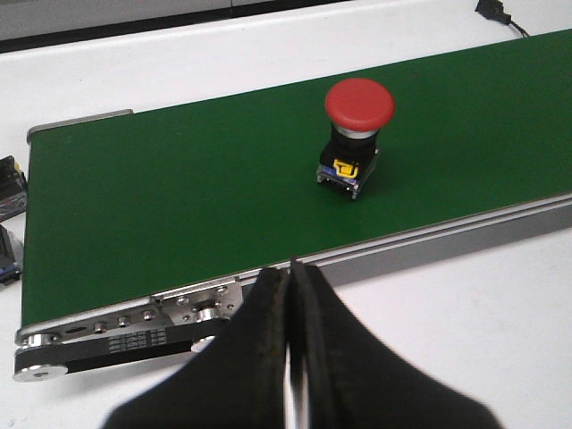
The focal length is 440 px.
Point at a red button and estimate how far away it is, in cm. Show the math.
Position in the image: (360, 105)
Endpoints: (325, 105), (393, 105)
Apparent span = 393 - 325 = 68 px
Real span ≈ 3.5 cm
Depth = focal length × real span / apparent span = 440 × 3.5 / 68 = 22.6 cm
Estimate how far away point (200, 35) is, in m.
0.492
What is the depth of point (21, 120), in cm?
42.4
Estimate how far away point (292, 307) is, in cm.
11.3
